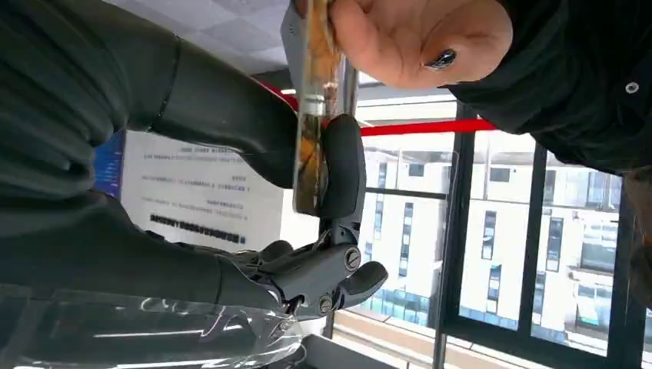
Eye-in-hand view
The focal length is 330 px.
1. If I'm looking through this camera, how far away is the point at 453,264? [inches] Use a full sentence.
From where the picture was taken, the point at 453,264 is about 126.2 inches away.
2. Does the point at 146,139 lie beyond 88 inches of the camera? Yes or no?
Yes
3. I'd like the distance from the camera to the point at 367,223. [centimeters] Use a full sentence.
In this image, the depth of the point at 367,223 is roughly 398.8 centimeters.
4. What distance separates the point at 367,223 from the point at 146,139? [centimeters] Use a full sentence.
A straight line from the point at 367,223 to the point at 146,139 would be 306.3 centimeters long.
